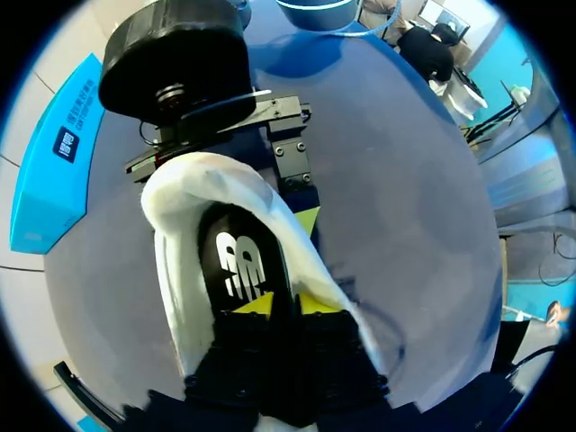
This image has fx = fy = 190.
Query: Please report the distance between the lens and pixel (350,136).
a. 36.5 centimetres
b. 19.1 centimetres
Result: b
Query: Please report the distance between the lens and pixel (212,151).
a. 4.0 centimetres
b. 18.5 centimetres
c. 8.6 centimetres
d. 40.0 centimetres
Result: b
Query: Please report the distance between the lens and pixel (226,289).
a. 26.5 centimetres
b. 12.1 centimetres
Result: b
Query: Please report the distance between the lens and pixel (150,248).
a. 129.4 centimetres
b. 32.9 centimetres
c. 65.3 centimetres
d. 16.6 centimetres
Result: d
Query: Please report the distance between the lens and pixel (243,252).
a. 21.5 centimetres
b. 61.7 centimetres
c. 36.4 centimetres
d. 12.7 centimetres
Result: d
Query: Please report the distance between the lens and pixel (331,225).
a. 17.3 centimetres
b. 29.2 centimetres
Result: a
